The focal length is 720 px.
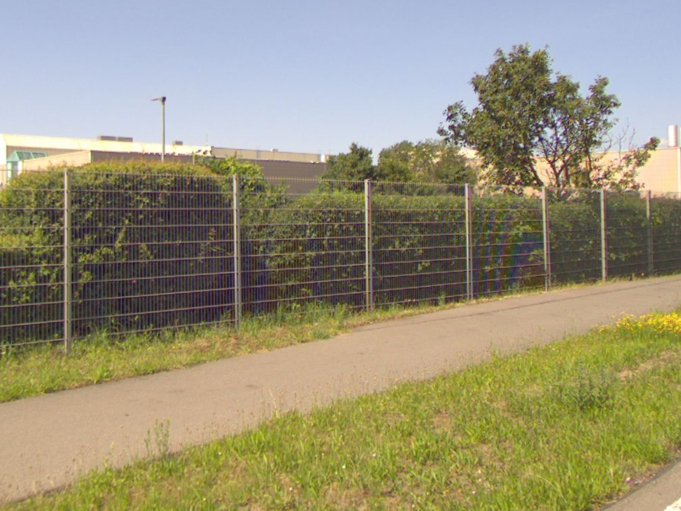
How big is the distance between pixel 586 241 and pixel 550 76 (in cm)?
397

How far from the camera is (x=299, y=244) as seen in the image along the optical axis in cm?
1089

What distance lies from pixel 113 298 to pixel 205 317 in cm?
158

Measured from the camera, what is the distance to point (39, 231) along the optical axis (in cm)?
802

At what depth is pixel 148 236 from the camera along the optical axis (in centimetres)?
905

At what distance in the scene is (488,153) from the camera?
714 inches

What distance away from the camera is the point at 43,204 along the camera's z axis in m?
8.05

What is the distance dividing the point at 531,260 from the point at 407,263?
12.4ft

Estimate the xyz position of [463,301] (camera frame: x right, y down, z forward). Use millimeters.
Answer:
(1900, 684, 12203)

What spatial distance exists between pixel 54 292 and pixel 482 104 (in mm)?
13589

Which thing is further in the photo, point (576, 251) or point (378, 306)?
point (576, 251)

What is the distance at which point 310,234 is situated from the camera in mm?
10489

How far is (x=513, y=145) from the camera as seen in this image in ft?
58.2

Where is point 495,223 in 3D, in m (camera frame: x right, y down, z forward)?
(2.84, -0.61, 14.41)

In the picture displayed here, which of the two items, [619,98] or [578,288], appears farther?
[619,98]

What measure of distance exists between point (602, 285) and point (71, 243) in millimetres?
10607

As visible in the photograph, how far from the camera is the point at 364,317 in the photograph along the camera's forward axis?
1049 centimetres

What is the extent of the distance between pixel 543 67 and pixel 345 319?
35.8ft

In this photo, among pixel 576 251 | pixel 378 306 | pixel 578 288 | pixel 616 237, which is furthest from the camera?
pixel 616 237

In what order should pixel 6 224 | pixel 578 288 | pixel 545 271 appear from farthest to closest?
pixel 545 271
pixel 578 288
pixel 6 224

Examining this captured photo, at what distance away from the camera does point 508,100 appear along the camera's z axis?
57.4 feet

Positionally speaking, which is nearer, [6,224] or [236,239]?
[6,224]

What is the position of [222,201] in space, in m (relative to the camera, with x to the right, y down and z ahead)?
(-1.60, -0.69, 9.78)
